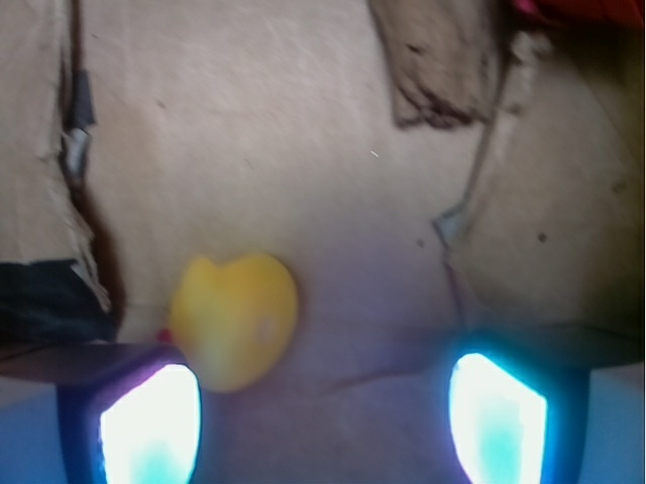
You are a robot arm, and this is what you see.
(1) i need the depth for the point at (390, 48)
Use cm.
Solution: Around 7.0 centimeters
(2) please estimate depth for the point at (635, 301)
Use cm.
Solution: Around 8.2 centimeters
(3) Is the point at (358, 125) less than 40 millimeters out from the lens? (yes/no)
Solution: No
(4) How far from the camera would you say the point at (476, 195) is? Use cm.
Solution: Around 7.9 centimeters
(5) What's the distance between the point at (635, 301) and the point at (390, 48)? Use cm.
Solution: Around 9.4 centimeters
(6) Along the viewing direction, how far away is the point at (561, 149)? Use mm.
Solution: Around 76 millimeters
